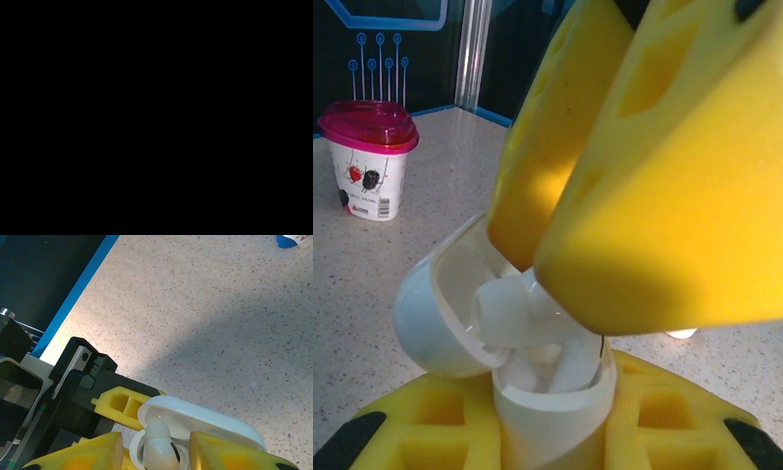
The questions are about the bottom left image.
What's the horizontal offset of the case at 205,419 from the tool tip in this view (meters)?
Right by 0.022 meters
